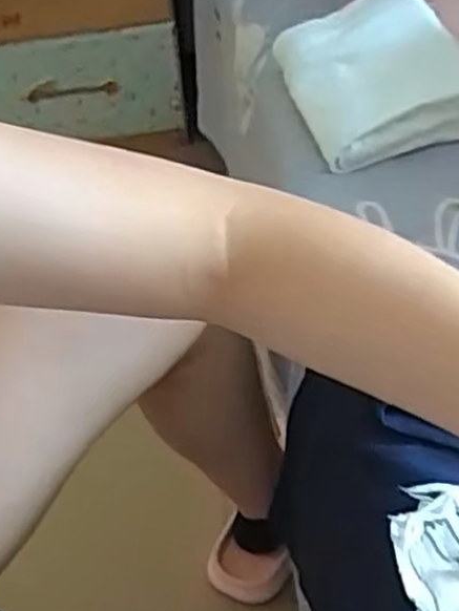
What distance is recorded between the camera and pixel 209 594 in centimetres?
77.5

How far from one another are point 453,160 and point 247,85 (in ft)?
0.720

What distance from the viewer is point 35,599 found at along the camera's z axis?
2.577ft

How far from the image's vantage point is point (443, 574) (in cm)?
33.5

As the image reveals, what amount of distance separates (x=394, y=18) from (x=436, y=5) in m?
0.045

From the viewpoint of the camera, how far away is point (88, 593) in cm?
79.1

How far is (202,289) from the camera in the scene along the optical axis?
311 mm

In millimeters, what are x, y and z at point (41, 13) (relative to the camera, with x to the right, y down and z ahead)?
(-277, -418, 1193)

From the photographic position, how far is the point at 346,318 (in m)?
0.300

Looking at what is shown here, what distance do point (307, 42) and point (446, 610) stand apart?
0.450 metres

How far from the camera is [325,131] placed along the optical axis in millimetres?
571

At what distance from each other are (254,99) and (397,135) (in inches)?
7.26

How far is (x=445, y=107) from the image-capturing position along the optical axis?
542mm

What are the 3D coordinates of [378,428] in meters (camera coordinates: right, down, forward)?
(0.079, 0.067, 0.400)

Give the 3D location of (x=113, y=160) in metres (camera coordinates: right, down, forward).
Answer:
(-0.045, -0.054, 0.306)

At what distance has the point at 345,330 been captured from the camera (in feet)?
0.991
